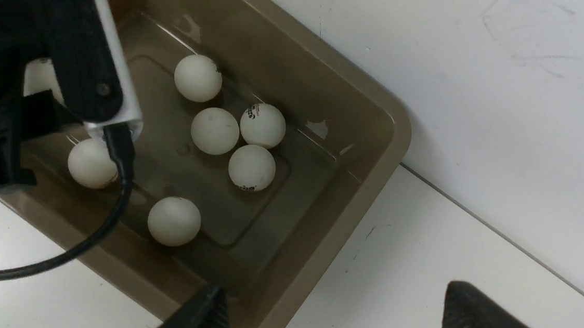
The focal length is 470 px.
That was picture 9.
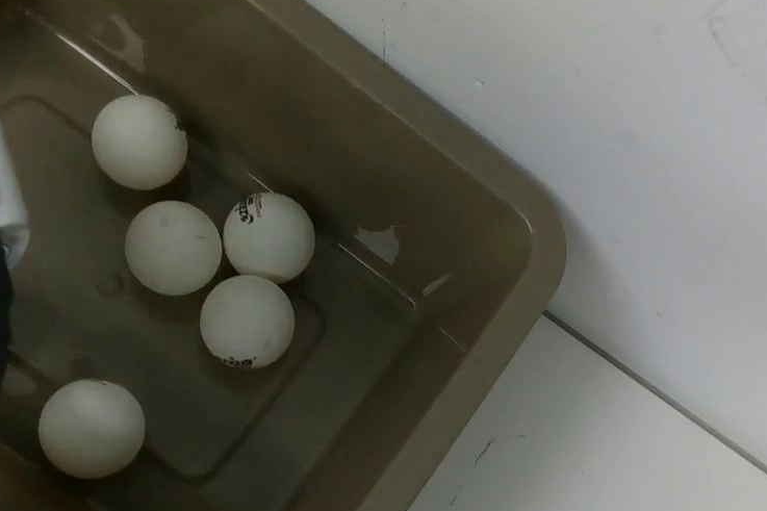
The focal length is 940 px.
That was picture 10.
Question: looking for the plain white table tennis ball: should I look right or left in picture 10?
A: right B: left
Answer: B

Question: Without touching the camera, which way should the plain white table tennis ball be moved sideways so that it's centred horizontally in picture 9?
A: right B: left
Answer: A

